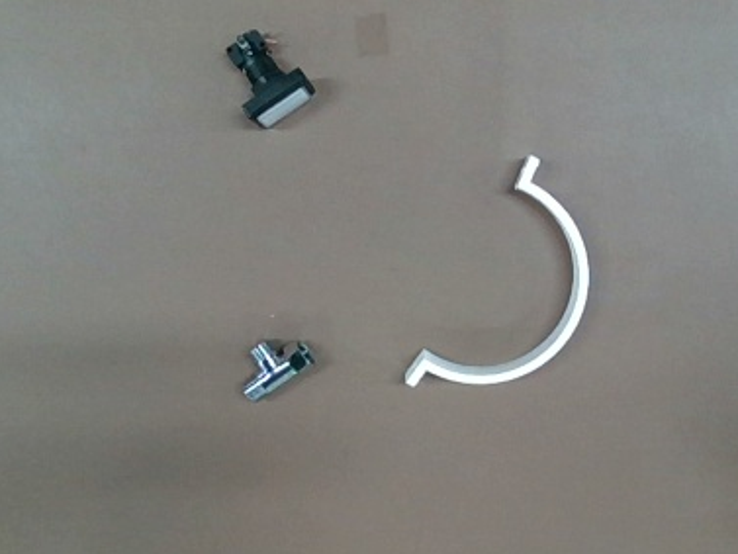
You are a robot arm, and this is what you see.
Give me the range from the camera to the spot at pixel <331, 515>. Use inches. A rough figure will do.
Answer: 24 inches
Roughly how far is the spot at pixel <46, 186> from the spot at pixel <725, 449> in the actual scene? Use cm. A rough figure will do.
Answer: 57 centimeters
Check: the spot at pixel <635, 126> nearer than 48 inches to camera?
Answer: yes
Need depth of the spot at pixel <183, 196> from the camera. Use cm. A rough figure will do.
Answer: 59 centimeters
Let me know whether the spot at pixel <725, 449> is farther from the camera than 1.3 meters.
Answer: no
